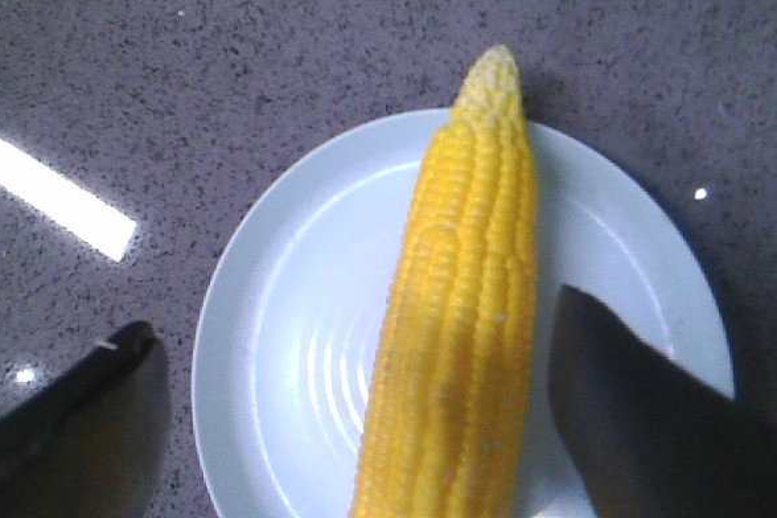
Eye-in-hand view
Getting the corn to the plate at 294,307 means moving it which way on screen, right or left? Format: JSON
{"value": "left"}
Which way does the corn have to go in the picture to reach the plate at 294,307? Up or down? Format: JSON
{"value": "up"}
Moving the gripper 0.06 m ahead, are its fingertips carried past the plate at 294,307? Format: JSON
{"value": false}
